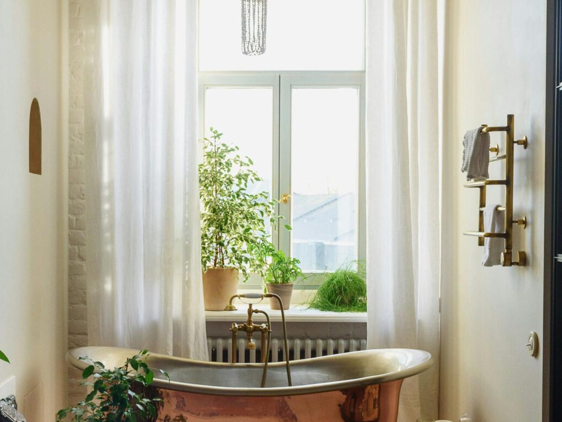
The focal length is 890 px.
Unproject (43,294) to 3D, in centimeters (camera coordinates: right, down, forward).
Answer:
(-110, 39, 409)

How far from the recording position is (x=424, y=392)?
456cm

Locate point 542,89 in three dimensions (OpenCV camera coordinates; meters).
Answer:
(0.84, -0.39, 2.96)

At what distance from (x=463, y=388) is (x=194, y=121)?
1.84m

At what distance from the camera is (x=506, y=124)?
335cm

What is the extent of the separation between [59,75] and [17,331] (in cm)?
146

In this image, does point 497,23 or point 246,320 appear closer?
point 497,23

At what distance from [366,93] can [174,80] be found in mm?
998

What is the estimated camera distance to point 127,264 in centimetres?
449

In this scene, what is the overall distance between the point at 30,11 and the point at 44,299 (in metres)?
1.31

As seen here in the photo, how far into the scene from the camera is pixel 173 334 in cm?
449

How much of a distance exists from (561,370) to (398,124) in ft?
6.27

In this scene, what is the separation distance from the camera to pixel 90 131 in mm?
4539

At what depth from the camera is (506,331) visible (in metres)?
3.35

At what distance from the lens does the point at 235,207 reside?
474 cm

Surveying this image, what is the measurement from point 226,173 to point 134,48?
816 millimetres

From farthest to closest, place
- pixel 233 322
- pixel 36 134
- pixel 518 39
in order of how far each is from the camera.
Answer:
pixel 233 322 → pixel 36 134 → pixel 518 39

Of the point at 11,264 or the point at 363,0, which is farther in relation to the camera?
the point at 363,0

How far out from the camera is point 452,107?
175 inches

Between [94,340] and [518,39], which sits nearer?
[518,39]

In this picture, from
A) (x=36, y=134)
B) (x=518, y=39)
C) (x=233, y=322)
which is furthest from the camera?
(x=233, y=322)

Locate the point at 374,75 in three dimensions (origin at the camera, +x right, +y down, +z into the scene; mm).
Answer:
(466, -681, 4541)

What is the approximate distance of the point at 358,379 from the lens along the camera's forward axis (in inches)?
147
